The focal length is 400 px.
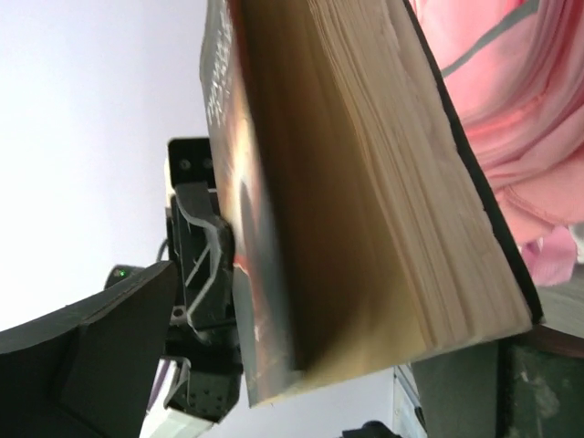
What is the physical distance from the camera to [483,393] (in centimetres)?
8.2

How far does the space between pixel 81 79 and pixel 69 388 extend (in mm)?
742

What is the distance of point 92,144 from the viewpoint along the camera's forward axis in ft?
2.295

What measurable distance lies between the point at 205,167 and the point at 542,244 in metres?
0.265

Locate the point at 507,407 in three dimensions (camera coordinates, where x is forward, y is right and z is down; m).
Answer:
(0.072, 0.040, 0.035)

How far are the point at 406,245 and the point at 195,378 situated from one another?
312mm

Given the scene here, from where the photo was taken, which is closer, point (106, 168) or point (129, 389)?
point (129, 389)

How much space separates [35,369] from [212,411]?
1.100ft

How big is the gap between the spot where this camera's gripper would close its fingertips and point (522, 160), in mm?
188

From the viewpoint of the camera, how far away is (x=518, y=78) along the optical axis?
0.237m

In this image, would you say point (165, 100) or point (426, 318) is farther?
point (165, 100)

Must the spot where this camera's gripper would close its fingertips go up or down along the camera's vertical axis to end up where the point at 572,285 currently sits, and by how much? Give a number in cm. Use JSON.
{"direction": "down", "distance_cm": 3.1}

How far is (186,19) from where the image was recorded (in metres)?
0.695

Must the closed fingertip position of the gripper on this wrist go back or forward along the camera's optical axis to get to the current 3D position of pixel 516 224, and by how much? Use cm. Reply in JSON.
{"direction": "forward", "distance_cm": 12.4}

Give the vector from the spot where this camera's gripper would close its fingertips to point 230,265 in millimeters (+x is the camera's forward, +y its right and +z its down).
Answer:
(38, -26, 2)

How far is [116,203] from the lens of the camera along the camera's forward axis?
2.335 ft

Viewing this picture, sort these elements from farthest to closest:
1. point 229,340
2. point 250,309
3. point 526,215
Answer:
1. point 229,340
2. point 526,215
3. point 250,309

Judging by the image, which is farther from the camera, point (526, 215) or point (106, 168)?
point (106, 168)

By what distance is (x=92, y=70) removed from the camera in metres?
0.687

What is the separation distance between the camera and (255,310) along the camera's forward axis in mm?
140

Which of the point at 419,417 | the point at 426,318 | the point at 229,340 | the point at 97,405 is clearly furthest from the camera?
the point at 419,417

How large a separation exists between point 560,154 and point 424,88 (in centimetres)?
19.3

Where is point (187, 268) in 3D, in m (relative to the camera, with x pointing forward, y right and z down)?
(0.245, -0.065, 0.031)

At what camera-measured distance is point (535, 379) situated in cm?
6.5

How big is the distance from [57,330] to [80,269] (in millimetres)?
718

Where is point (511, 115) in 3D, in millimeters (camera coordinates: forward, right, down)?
(259, 144, -68)

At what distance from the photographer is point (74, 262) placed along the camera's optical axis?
71.0 cm
